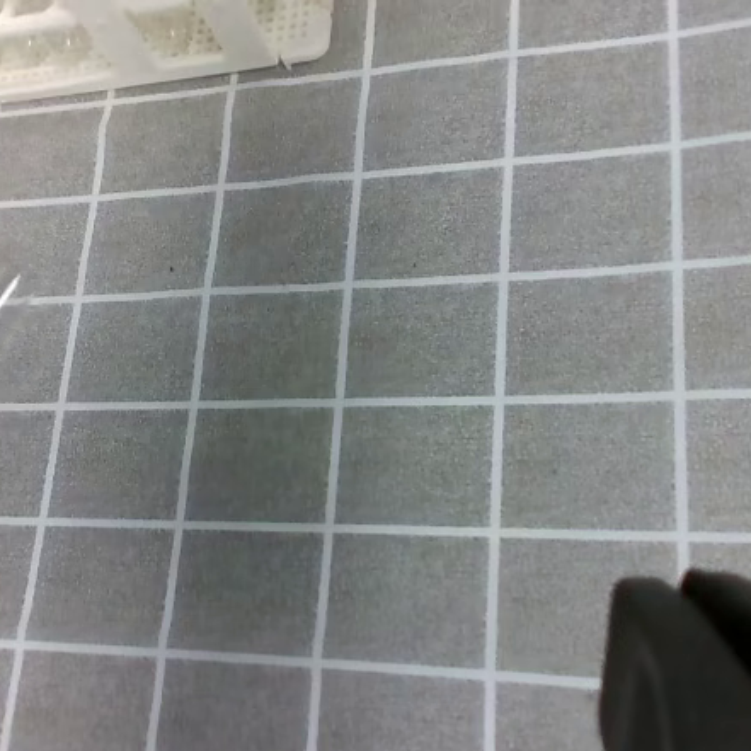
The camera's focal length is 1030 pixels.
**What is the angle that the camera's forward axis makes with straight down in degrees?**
25

